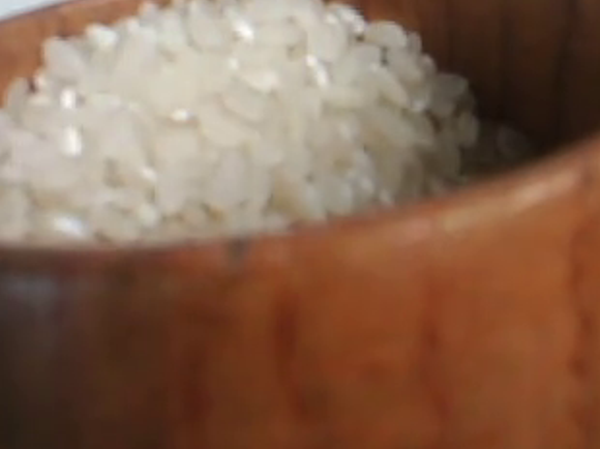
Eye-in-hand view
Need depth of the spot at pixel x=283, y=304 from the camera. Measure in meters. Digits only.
0.056
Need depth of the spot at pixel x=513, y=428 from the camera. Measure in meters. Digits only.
0.063
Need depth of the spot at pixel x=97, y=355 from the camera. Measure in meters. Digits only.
0.058
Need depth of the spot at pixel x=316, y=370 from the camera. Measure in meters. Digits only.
0.058
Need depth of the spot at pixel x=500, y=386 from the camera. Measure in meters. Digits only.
0.061
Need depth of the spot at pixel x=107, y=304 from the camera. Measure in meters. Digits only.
0.056
